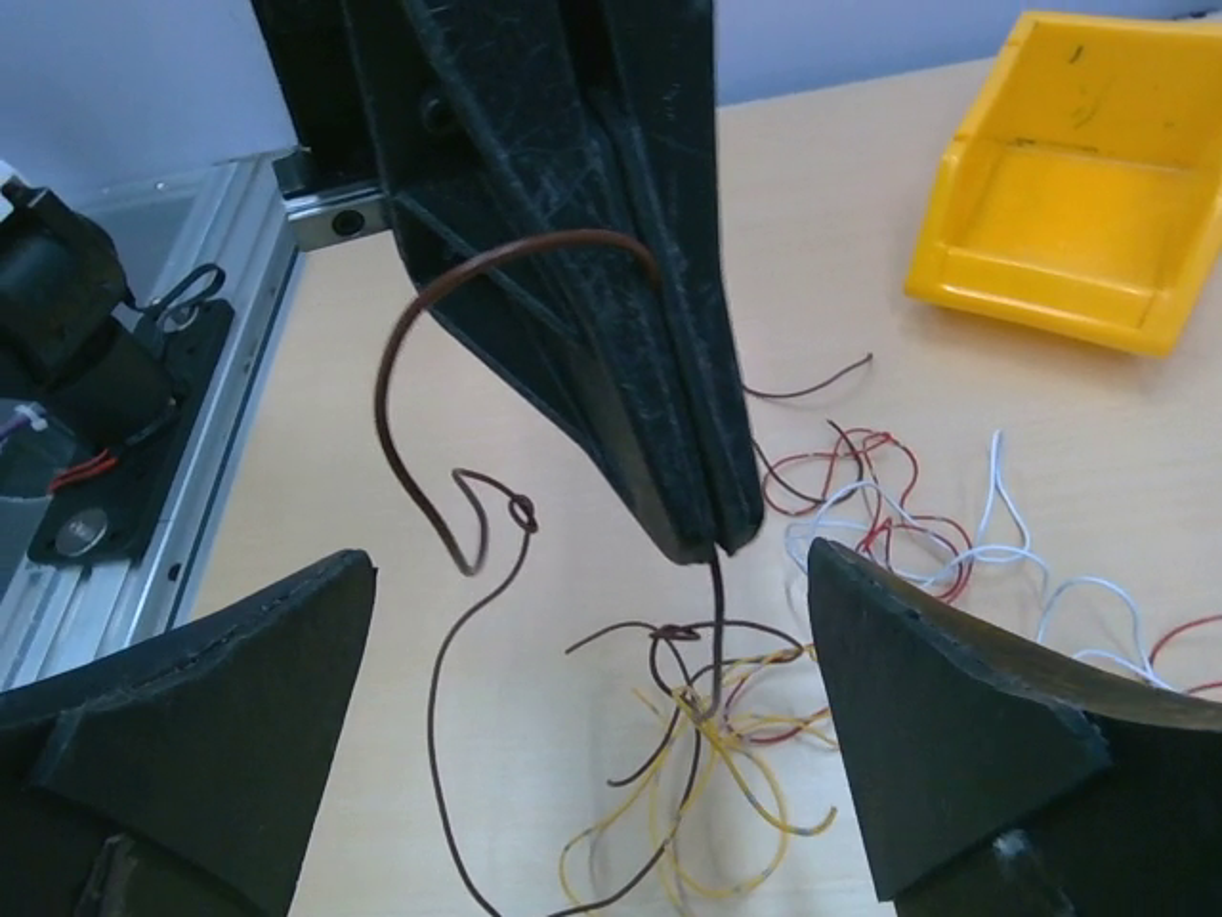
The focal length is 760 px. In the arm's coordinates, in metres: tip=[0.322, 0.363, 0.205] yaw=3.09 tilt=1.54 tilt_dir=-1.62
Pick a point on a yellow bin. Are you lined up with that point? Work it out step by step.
Yellow bin: pixel (1075, 214)
Going straight down, the gripper lands at: (669, 794)
Error right in the picture ≈ 0.244 m
Error up in the picture ≈ 0.286 m
Picture right, in the arm's axes = (cos(yaw), sin(yaw)) = (cos(3.09), sin(3.09)) = (-0.999, 0.052)
Picture up, in the arm's axes = (-sin(yaw), cos(yaw)) = (-0.052, -0.999)
Move = error right * picture right + error up * picture up = 0.244 * (-0.999, 0.052) + 0.286 * (-0.052, -0.999) = (-0.259, -0.273) m
Target = tip + move = (0.322, 0.363) + (-0.259, -0.273) = (0.063, 0.090) m
Length of the move = sqrt((-0.259)^2 + (-0.273)^2) = 0.376 m
Lined up (within 0.02 m)? 0.376 >= 0.02, so no
